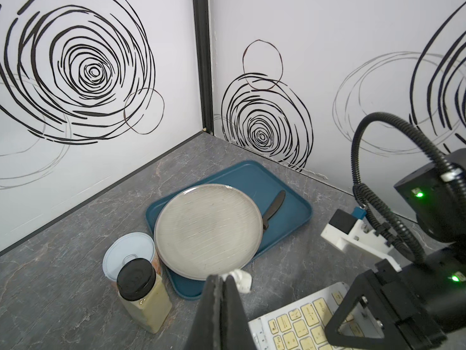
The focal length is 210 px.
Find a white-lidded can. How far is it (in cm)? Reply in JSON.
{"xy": [133, 246], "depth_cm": 33.3}
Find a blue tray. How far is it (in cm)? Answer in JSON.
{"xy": [247, 176], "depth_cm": 53.5}
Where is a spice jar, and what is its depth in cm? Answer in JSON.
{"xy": [144, 296], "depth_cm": 24.7}
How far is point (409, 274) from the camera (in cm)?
21.3
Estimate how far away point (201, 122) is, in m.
0.750
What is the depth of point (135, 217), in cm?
45.5
